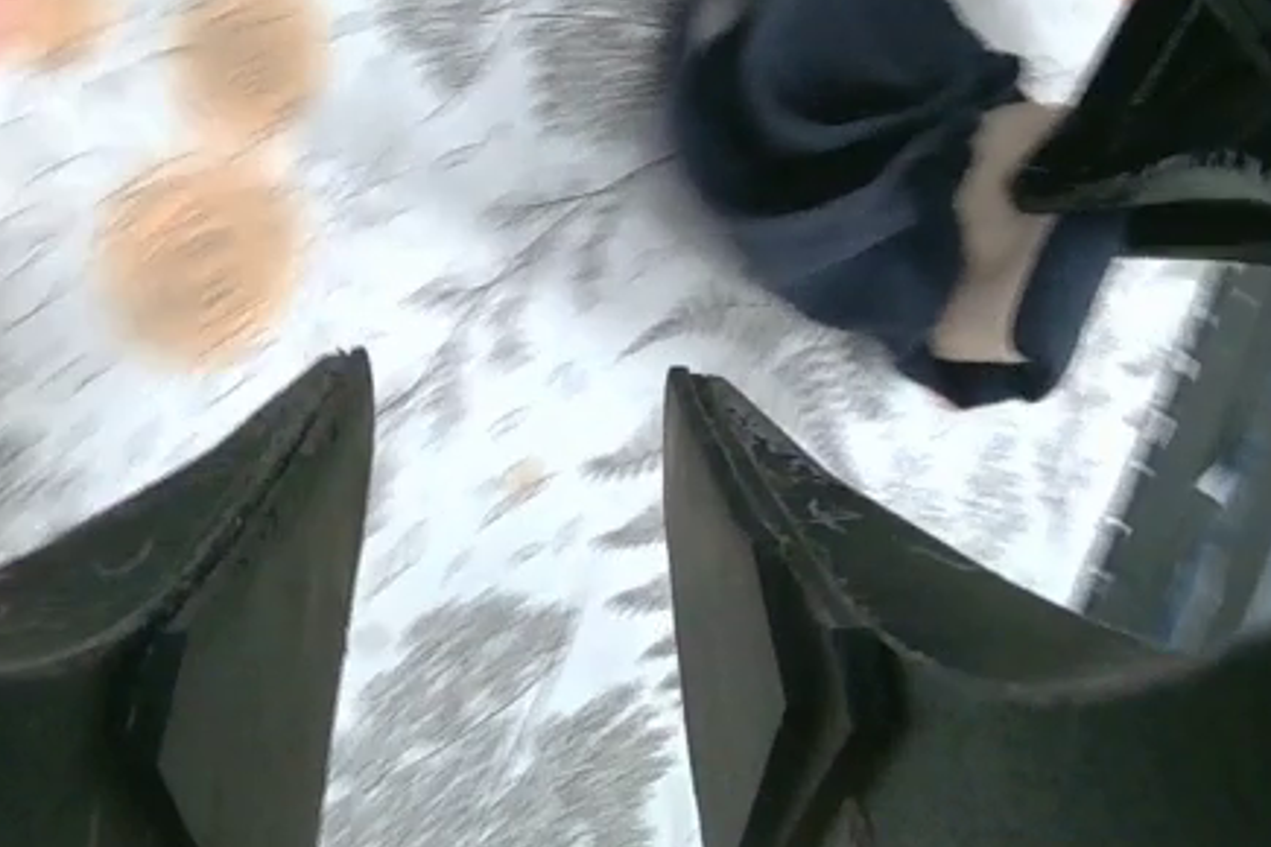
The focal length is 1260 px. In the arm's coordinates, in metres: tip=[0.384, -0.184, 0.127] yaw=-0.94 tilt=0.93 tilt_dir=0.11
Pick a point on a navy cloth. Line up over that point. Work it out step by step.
Navy cloth: at (834, 100)
Spot straight below the gripper: (204, 293)
Gap right in the image ≈ 0.157 m
Gap up in the image ≈ 0.038 m
Image right, in the arm's axes = (cos(yaw), sin(yaw)) = (cos(-0.94), sin(-0.94)) = (0.590, -0.808)
Image up, in the arm's axes = (-sin(yaw), cos(yaw)) = (0.808, 0.590)
Move = gap right × image right + gap up × image up = 0.157 × (0.590, -0.808) + 0.038 × (0.808, 0.590) = (0.123, -0.104) m
Goal = tip + move = (0.384, -0.184) + (0.123, -0.104) = (0.507, -0.288) m
Distance to move = √(0.123² + (-0.104)²) = 0.161 m
Lined up before moving (within 0.02 m)? 0.161 ≥ 0.02, so no
